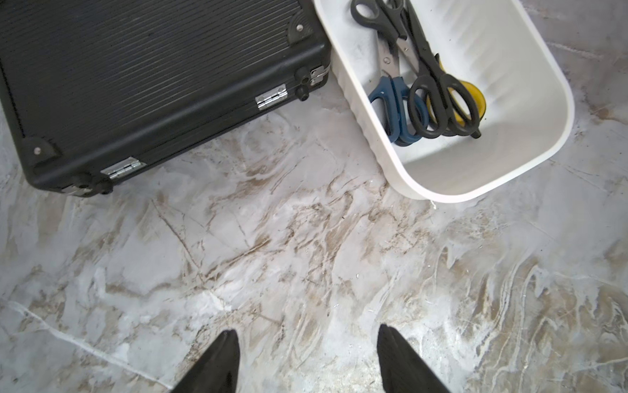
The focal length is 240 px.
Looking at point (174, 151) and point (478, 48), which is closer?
point (174, 151)

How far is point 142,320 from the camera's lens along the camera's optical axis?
24.1cm

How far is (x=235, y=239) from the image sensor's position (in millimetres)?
252

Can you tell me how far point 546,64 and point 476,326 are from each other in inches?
9.20

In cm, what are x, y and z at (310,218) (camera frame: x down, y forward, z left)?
(2.3, 25.6, 0.5)

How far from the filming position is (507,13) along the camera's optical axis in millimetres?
226

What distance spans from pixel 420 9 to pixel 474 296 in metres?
0.31

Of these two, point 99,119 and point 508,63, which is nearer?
point 99,119

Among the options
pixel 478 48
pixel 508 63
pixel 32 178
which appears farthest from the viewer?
pixel 478 48

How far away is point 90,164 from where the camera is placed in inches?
8.25

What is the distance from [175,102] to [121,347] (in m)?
0.23

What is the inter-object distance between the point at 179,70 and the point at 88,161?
0.11 m

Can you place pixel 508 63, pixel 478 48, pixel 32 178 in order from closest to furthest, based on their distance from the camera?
1. pixel 32 178
2. pixel 508 63
3. pixel 478 48

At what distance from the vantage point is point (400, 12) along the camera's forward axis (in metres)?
0.27

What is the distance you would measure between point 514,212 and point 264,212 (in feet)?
0.87

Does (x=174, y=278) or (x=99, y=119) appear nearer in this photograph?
(x=99, y=119)

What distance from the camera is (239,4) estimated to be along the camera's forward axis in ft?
0.71

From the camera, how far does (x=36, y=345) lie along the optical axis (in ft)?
0.78

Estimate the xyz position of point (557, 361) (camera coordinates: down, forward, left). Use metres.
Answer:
(0.153, 0.239, -0.241)

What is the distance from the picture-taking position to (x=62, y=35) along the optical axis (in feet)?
0.69

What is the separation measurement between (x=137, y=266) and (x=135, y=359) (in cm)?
8.7

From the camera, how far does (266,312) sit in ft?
0.80

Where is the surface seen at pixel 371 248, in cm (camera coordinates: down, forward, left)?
(5.2, 25.2, -5.9)
